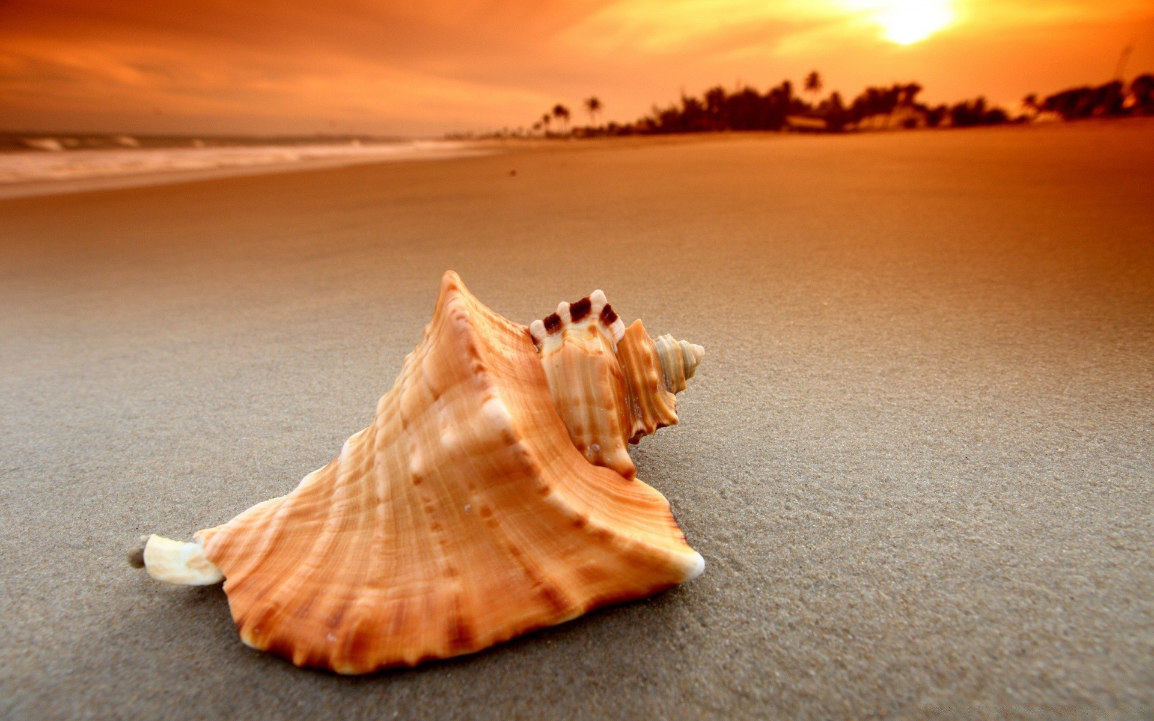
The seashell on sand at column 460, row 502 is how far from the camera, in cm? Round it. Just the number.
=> 15
